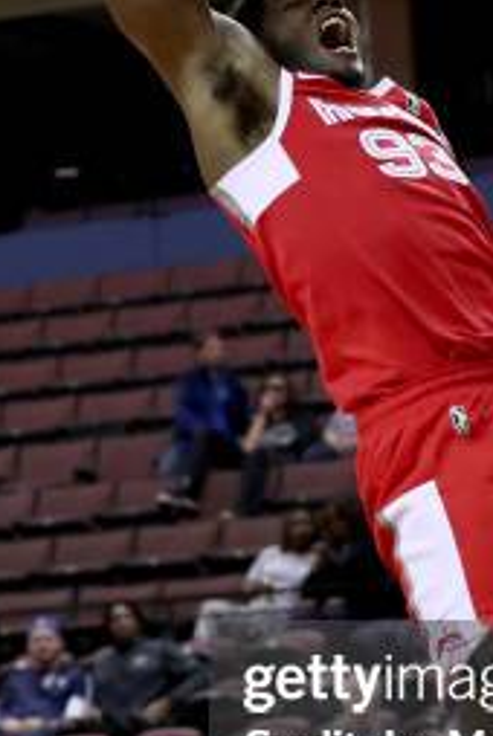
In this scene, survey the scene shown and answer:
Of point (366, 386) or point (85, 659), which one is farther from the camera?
point (85, 659)

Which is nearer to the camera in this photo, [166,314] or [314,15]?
[314,15]

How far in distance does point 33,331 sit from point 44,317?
263mm

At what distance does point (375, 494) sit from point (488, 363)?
0.29m

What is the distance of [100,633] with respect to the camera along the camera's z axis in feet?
59.8

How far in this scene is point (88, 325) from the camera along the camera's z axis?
75.1 feet

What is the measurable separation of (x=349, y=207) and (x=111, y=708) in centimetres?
1147

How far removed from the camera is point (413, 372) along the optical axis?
569cm

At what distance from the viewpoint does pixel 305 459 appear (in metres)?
19.3

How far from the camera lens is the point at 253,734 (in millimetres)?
5721

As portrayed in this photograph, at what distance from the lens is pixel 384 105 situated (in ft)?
19.6

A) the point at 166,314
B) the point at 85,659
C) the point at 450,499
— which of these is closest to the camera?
the point at 450,499

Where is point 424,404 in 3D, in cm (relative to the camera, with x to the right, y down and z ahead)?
(30, 6, 567)

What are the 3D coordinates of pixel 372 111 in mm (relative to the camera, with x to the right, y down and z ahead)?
(220, -447, 5916)

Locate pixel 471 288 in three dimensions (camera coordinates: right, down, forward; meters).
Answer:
(0.38, -0.13, 5.74)

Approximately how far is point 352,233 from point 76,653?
42.0ft

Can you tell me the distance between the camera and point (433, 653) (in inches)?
220

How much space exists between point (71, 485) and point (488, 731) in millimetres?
15490

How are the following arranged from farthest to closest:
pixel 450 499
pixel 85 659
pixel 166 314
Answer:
pixel 166 314 > pixel 85 659 > pixel 450 499

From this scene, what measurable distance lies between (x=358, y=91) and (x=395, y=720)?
1.10m

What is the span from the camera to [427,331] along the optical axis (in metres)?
5.69

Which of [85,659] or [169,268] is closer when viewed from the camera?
[85,659]

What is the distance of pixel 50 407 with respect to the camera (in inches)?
855
